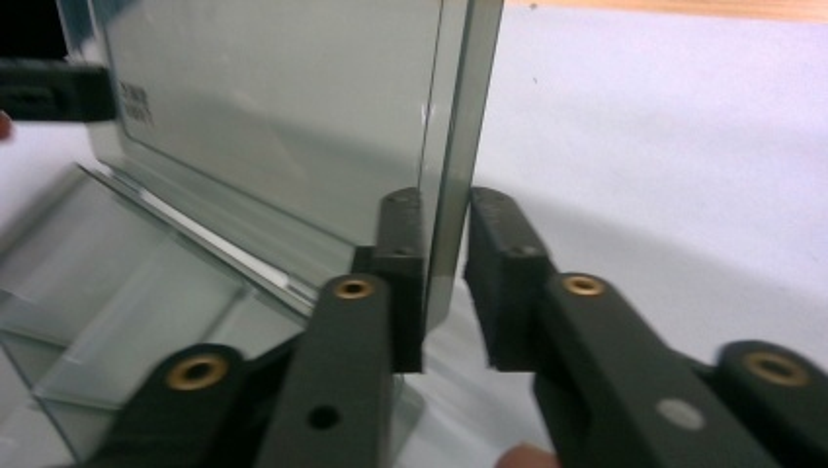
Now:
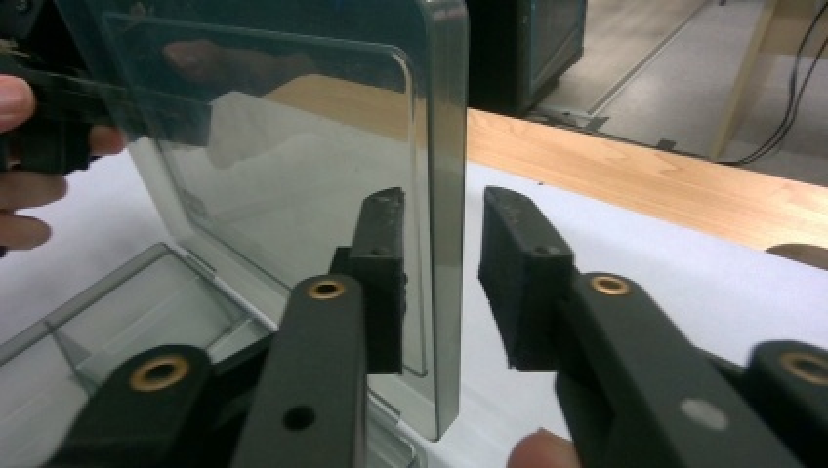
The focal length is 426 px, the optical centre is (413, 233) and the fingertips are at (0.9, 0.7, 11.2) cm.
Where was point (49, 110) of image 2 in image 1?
out of view
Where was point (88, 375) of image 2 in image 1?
[20, 331]
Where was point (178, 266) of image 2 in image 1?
[105, 192]
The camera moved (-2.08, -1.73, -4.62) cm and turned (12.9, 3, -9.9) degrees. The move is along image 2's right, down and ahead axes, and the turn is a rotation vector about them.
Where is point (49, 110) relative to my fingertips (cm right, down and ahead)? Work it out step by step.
Same point in image 1: out of view, so can't triangulate
Depth by eye ≈ 19.7 cm
Right of the camera ≈ -17.0 cm
Down from the camera ≈ -5.8 cm
From the fingertips = (right, down, depth) - fingertips = (-17.0, -5.8, 19.7) - (0.9, 0.7, 11.2) = (-17.9, -6.5, 8.5) cm
Between the fingers? no
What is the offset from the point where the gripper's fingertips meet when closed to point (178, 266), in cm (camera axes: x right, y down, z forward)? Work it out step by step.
Same point in image 1: (105, 192)
Lens distortion: small
Without the rotation = (105, 192) rotated by (-12.9, -3, 9.9) degrees = (77, 232)
Parallax in x = 77 - 178 = -101 px
Pixels from centre = 77 - 413 = -336 px
Depth = (focal length * move right - pixels from centre * move ahead) / parallax = (426 * (-2.08) - (-336) * (-4.62)) / (-101) = (-886.08 - 1552.32) / (-101) = -2438.4 / (-101) = 24.1 cm
Right of the camera = (x - centre x) * depth / focal length = (178 - 413) * 24.1 / 426 = -13.3 cm
Down from the camera = (y - centre y) * depth / focal length = (266 - 233) * 24.1 / 426 = 1.9 cm
From the fingertips = (right, down, depth) - fingertips = (-13.3, 1.9, 24.1) - (0.9, 0.7, 11.2) = (-14.2, 1.2, 12.9) cm
Between the fingers? no
